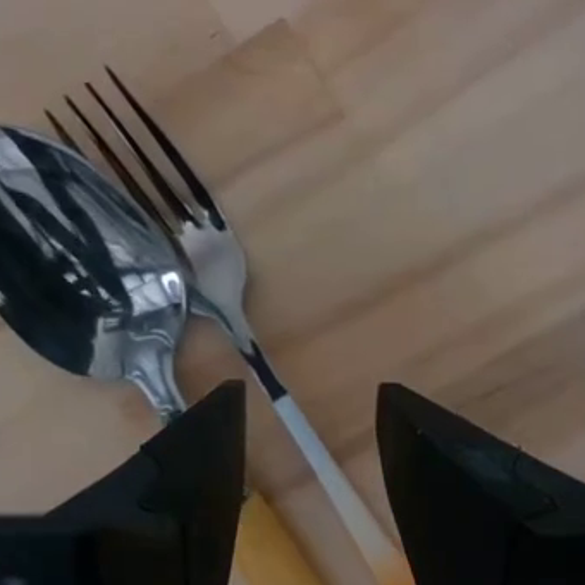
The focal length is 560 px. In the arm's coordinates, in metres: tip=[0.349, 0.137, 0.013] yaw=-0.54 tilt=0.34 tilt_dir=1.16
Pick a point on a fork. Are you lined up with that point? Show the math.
Fork: at (231, 310)
Going straight down, the gripper lands at: (316, 401)
Offset right in the picture ≈ -0.019 m
Offset up in the picture ≈ 0.020 m
Picture right, in the arm's axes = (cos(yaw), sin(yaw)) = (cos(-0.54), sin(-0.54)) = (0.858, -0.514)
Picture up, in the arm's axes = (-sin(yaw), cos(yaw)) = (0.514, 0.858)
Move = offset right × picture right + offset up × picture up = -0.019 × (0.858, -0.514) + 0.020 × (0.514, 0.858) = (-0.006, 0.027) m
New position = tip + move = (0.349, 0.137) + (-0.006, 0.027) = (0.343, 0.164) m
Distance to move = √((-0.006)² + 0.027²) = 0.028 m
Lined up (within 0.02 m)? 0.028 ≥ 0.02, so no
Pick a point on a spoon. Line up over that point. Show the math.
Spoon: at (59, 258)
Going straight down, the gripper lands at: (316, 401)
Offset right in the picture ≈ -0.053 m
Offset up in the picture ≈ 0.031 m
Picture right, in the arm's axes = (cos(yaw), sin(yaw)) = (cos(-0.54), sin(-0.54)) = (0.858, -0.514)
Picture up, in the arm's axes = (-sin(yaw), cos(yaw)) = (0.514, 0.858)
Move = offset right × picture right + offset up × picture up = -0.053 × (0.858, -0.514) + 0.031 × (0.514, 0.858) = (-0.030, 0.054) m
New position = tip + move = (0.349, 0.137) + (-0.030, 0.054) = (0.319, 0.191) m
Distance to move = √((-0.030)² + 0.054²) = 0.062 m
Lined up before moving (within 0.02 m)? 0.062 ≥ 0.02, so no
